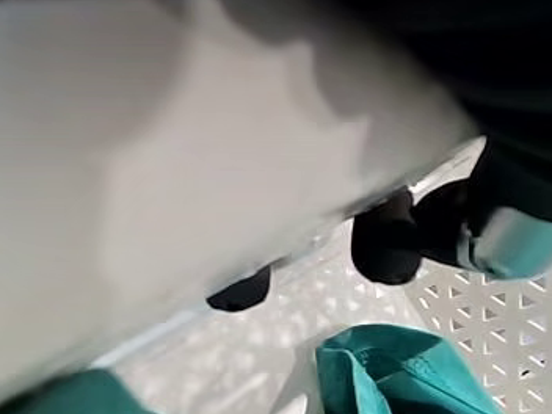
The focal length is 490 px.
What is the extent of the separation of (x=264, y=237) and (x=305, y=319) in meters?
0.210

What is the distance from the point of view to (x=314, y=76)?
2.43 inches

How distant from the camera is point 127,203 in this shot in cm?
5.3

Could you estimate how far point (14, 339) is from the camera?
5.0 cm

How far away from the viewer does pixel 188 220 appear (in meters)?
0.056

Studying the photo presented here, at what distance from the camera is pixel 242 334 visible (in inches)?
9.96

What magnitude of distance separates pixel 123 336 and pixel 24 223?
0.64 inches

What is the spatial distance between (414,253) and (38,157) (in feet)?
0.307

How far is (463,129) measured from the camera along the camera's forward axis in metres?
0.075

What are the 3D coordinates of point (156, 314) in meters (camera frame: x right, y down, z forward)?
(-0.014, 0.012, 0.056)

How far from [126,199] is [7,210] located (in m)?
0.011

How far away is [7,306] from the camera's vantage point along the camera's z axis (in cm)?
4.9

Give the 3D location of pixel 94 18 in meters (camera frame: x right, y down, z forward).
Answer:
(-0.019, -0.020, 0.052)

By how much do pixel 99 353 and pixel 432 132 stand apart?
2.11 inches

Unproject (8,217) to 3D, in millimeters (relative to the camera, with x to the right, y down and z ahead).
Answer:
(-27, 1, 49)

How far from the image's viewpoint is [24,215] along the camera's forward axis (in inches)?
1.95

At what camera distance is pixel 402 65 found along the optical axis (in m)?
0.069

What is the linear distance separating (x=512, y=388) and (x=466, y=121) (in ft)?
0.710
